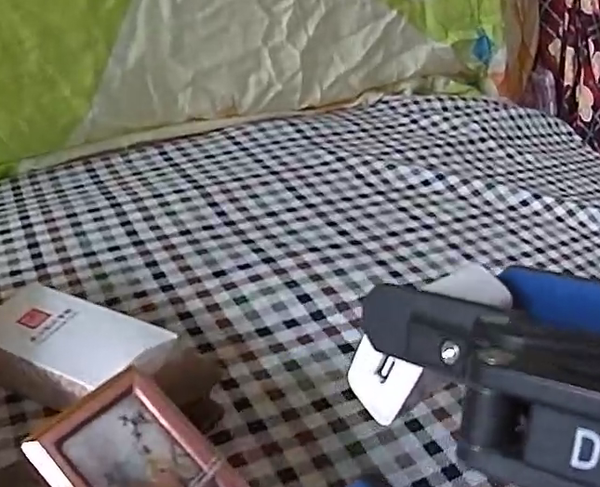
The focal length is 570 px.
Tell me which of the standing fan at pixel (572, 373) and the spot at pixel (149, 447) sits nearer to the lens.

Not found

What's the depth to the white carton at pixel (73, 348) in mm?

188 millimeters

